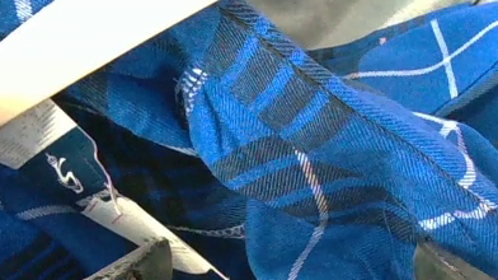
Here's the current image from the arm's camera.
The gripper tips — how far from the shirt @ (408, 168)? ~0.044 m
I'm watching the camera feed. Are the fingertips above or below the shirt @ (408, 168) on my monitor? below
